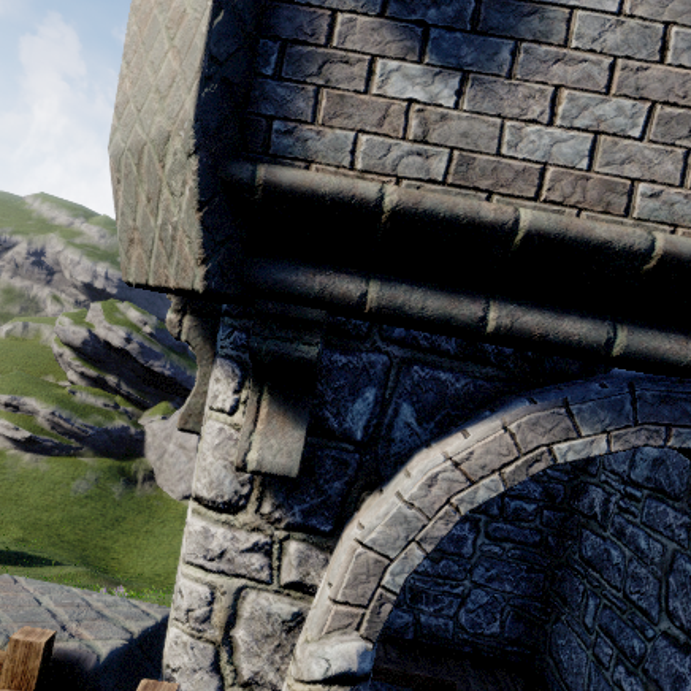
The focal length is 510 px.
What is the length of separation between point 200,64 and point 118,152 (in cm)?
77

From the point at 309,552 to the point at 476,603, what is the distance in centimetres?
499

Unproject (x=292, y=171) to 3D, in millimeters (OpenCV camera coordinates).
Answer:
(-218, -688, 2065)

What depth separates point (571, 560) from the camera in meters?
6.29

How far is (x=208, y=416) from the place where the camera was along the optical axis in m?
2.67

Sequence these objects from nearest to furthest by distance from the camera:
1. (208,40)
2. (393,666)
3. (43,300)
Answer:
1. (208,40)
2. (393,666)
3. (43,300)

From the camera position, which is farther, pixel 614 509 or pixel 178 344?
pixel 178 344

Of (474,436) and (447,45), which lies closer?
(447,45)

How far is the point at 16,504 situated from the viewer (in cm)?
3855

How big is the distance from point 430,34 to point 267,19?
0.66 m

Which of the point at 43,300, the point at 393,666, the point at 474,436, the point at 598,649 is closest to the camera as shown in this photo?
the point at 474,436

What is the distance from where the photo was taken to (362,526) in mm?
2377

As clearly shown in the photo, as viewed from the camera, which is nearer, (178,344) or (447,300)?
(447,300)

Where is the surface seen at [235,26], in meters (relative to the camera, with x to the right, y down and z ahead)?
(-0.43, -1.24, 2.03)

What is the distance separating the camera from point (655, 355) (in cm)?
220

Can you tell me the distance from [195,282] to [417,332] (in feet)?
3.71

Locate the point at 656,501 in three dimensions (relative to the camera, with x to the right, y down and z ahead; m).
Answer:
(3.02, 1.54, 5.01)

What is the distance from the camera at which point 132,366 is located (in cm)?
5522

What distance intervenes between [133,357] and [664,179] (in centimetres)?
5693

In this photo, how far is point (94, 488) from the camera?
144 ft

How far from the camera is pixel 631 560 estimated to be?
5188 millimetres

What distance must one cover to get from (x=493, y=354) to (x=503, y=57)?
4.25ft

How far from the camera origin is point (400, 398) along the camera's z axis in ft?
8.58
